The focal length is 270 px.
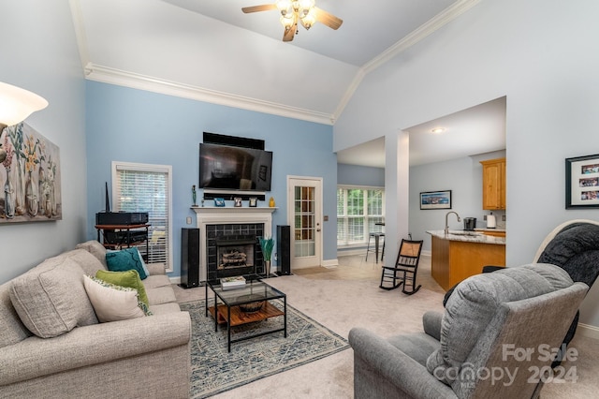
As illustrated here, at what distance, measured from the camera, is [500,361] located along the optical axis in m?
1.02

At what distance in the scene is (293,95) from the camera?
18.3ft

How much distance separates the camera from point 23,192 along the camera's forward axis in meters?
2.00

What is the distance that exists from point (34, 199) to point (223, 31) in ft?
11.2

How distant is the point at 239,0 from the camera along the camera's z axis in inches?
142

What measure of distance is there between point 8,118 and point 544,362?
2708 millimetres

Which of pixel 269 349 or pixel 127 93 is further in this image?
pixel 127 93

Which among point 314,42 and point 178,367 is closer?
point 178,367

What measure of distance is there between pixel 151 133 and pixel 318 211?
11.9ft

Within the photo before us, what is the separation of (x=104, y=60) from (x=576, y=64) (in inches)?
231

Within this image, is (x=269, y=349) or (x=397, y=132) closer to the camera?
(x=269, y=349)

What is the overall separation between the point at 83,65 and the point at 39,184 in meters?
2.70

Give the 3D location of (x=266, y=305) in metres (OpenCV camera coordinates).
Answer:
(-0.36, 1.14, 2.95)

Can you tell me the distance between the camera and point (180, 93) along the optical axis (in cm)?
482

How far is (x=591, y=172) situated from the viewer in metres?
2.63

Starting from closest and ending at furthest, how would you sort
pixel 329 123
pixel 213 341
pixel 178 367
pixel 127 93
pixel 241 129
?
pixel 178 367, pixel 213 341, pixel 127 93, pixel 241 129, pixel 329 123

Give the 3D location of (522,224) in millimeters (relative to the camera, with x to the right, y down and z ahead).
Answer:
(2532, 281, 3117)

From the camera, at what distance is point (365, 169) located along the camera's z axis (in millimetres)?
8180

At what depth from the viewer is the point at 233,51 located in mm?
4512

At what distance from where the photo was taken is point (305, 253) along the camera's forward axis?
6.14 metres

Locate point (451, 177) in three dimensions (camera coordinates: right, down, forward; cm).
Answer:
(397, -57, 717)

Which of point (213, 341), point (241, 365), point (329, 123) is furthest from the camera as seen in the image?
point (329, 123)

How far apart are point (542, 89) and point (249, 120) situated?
4409 mm
